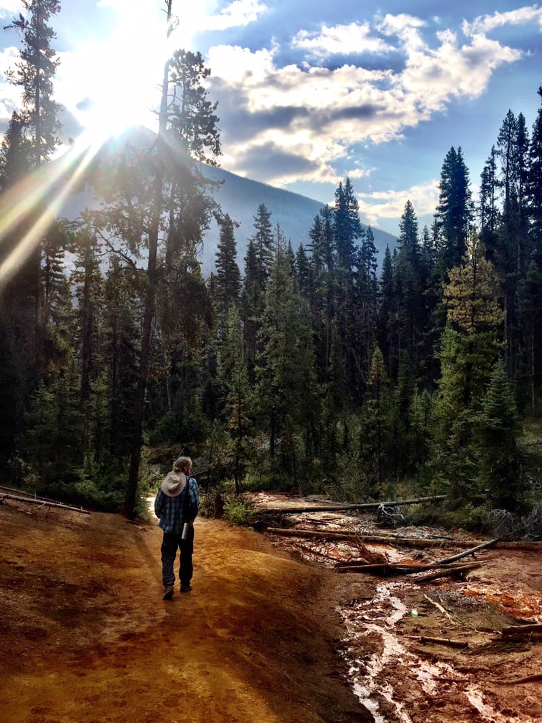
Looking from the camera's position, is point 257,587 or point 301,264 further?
point 301,264

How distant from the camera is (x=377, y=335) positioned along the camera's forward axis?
63.9 meters

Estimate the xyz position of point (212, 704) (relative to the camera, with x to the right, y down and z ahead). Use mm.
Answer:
(-595, 3481, 4344)

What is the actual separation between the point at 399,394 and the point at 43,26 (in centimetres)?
3537

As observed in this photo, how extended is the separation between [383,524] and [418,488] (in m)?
7.95

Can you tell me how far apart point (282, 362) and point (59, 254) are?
710 inches

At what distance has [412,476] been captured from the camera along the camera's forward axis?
31.0 metres

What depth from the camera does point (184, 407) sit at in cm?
4822

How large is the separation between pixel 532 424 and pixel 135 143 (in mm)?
34645

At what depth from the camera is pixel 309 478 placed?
29438mm

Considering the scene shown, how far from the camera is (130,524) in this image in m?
14.8

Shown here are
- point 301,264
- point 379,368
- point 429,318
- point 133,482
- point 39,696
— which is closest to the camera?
point 39,696

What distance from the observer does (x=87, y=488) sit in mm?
16797

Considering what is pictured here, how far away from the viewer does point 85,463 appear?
18094 mm

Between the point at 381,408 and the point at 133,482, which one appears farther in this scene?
the point at 381,408

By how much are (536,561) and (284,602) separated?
768 cm

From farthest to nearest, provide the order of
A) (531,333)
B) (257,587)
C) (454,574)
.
(531,333) > (454,574) > (257,587)

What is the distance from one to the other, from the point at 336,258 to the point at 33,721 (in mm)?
77701

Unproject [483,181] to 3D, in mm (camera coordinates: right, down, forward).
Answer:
(32555, -27518, 65562)

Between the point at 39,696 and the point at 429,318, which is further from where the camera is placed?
the point at 429,318

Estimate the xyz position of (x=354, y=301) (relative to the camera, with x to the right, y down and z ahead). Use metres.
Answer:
(13.14, -9.36, 67.19)

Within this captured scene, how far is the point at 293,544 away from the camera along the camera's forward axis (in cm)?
1477

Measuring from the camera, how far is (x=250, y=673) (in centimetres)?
520
